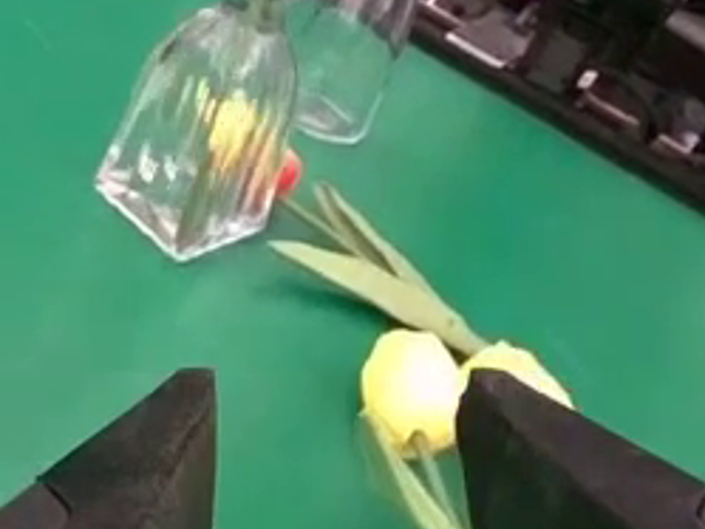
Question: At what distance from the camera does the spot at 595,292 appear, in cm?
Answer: 49.9 centimetres

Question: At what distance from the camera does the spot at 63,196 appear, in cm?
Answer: 33.9 centimetres

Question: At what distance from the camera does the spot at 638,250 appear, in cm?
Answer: 58.4 centimetres

